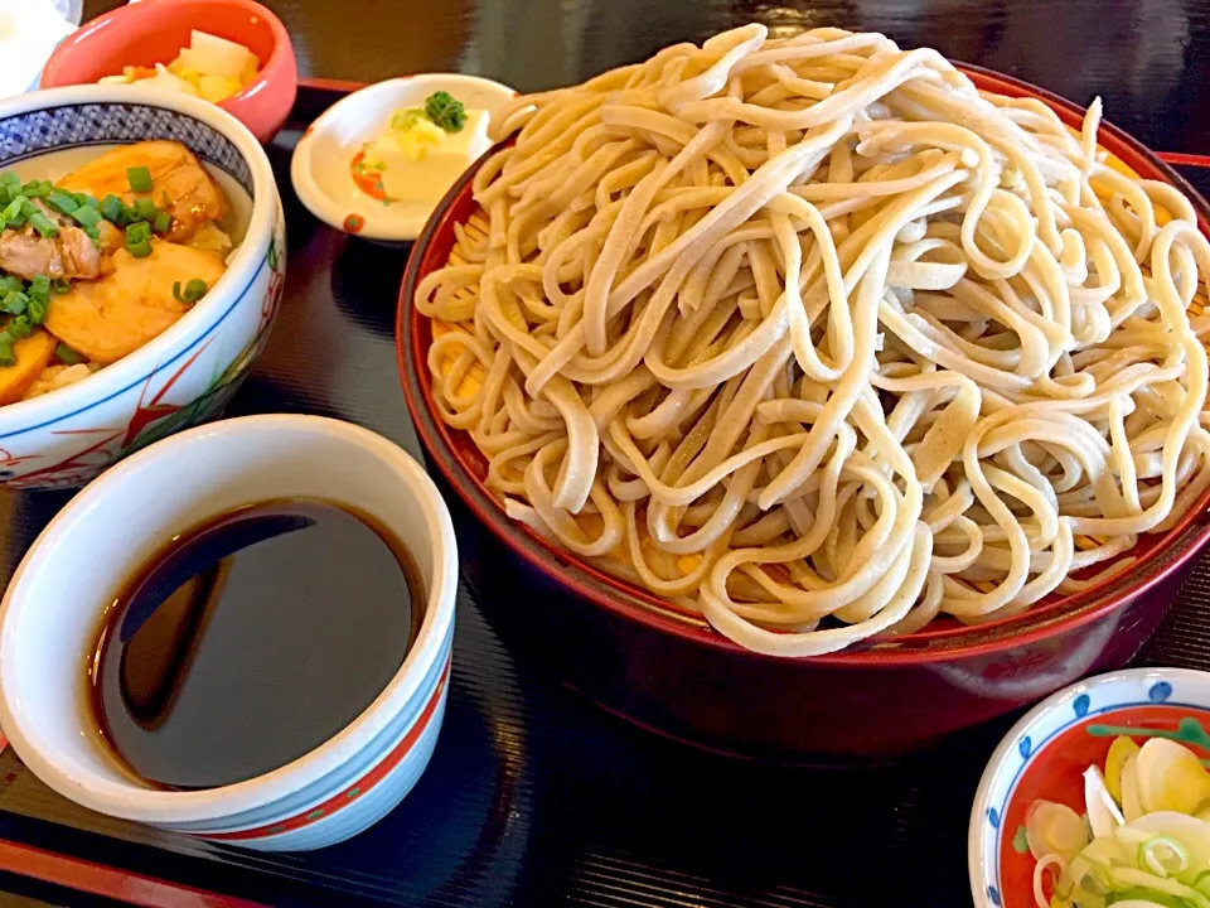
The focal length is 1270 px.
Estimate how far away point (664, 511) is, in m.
0.273
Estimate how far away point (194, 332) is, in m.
0.307
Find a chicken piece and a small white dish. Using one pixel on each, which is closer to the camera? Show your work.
Chicken piece: pixel (129, 300), depth ~ 32.6 cm
Small white dish: pixel (361, 129), depth ~ 43.6 cm
Comparison: 32.6 < 43.6
Answer: chicken piece
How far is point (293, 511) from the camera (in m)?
0.303
